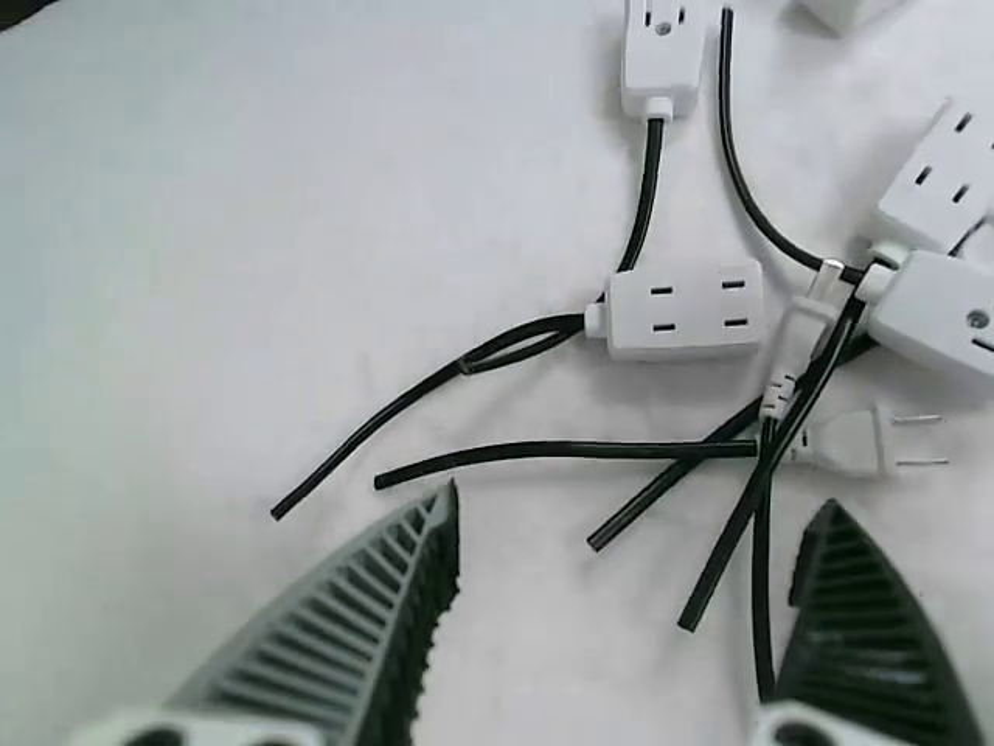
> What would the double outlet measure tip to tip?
5.2 cm.
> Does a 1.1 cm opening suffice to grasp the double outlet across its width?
No.
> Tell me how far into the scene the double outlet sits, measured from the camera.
20.7 cm.
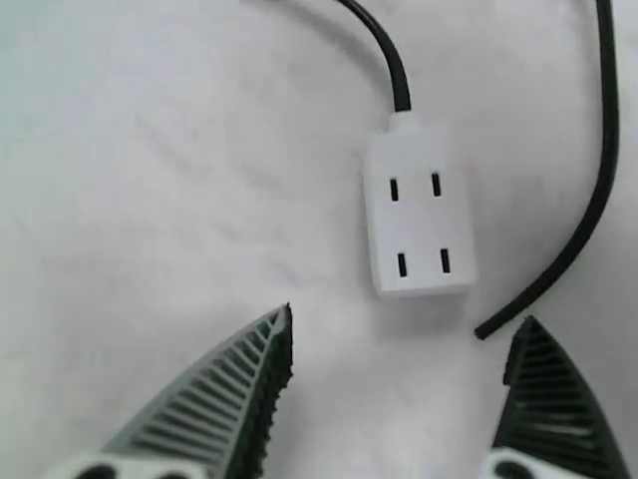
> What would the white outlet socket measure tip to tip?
6.2 cm.
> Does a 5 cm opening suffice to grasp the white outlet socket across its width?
Yes.
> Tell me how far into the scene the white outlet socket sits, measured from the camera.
14.6 cm.
